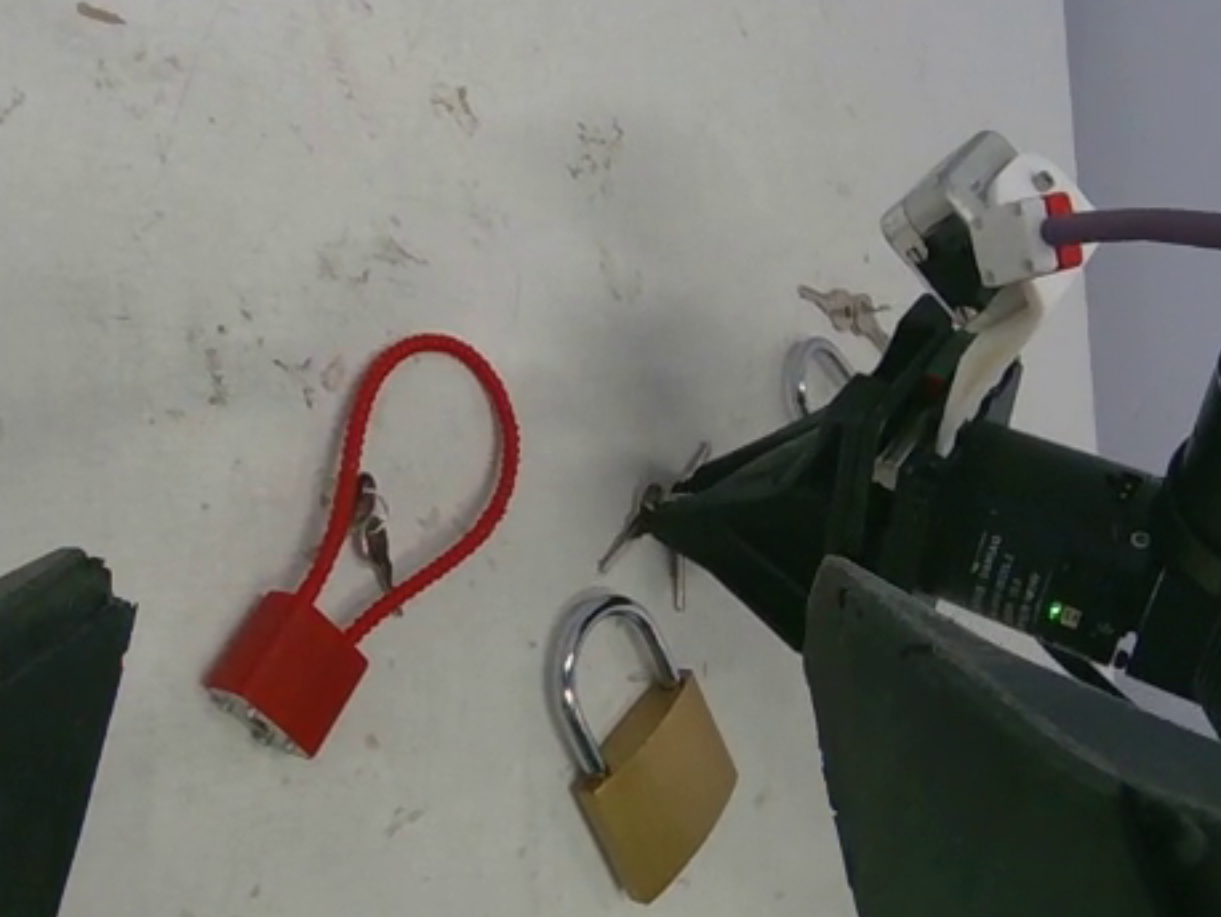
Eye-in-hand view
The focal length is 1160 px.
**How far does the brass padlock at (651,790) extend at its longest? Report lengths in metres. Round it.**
I'd say 0.10 metres.

